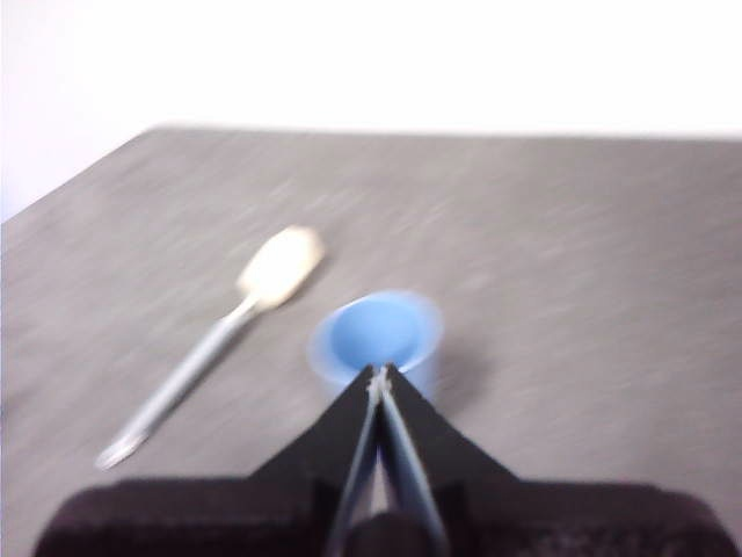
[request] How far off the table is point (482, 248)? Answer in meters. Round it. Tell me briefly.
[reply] It's 0.00 m up.
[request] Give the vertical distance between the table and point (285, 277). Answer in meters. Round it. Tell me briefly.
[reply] Its height is 0.03 m.
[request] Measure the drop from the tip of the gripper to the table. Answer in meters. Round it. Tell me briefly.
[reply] The drop is 0.26 m.
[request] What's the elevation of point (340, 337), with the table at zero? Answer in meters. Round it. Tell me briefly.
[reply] It's 0.09 m up.
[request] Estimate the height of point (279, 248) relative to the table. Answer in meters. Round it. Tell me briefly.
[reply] It's 0.05 m up.
